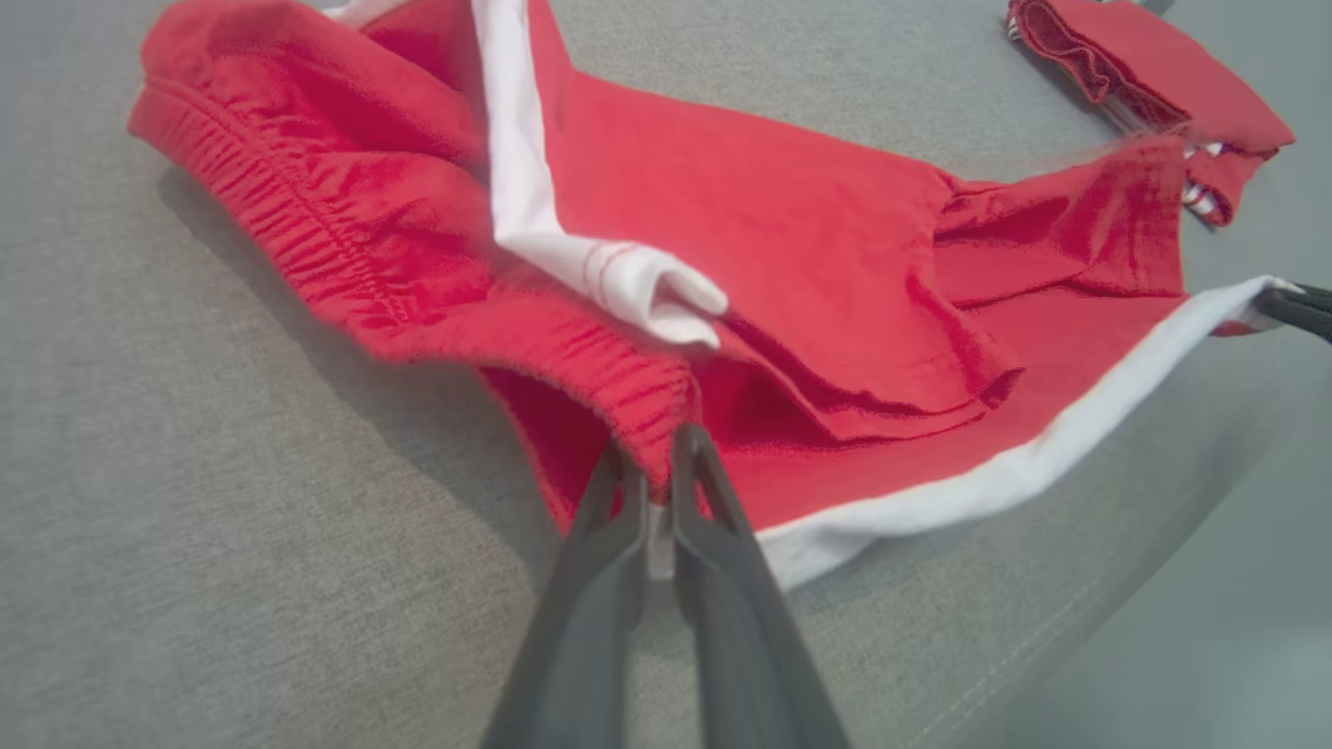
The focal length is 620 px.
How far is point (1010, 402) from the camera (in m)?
0.195
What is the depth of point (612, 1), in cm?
28.7
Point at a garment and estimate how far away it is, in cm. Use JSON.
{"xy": [901, 317], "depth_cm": 20.6}
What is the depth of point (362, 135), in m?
0.167
